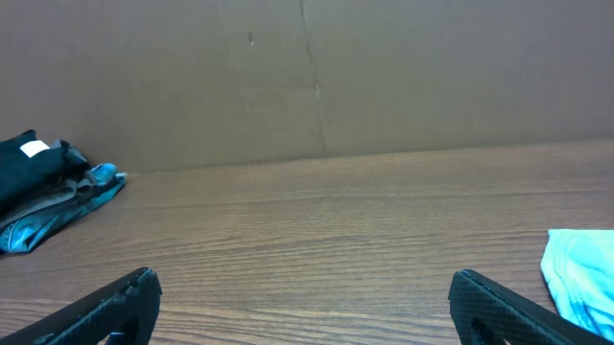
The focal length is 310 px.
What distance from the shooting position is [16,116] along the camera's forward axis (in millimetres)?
715

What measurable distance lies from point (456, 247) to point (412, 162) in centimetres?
23.8

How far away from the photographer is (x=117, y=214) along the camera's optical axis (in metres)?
0.564

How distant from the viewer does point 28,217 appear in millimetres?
494

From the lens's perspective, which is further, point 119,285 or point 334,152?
point 334,152

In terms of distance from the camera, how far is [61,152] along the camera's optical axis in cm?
55.9

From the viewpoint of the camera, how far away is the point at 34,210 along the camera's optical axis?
49.5 cm

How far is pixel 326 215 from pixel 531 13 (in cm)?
45.4

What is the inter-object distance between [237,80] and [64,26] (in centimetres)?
35.0

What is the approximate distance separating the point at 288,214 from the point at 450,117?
1.167ft

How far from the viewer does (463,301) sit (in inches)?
3.47

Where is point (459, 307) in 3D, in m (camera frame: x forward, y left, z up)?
(0.091, -0.045, -0.040)

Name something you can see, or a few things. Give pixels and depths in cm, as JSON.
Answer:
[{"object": "brown cardboard wall", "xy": [307, 78], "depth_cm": 58.3}]

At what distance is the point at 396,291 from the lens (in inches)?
12.42

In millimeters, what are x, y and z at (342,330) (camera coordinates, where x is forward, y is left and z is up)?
(286, -35, -147)

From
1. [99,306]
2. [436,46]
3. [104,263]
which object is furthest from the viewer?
[436,46]

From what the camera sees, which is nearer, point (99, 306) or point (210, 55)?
point (99, 306)

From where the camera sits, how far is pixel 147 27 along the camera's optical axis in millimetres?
574
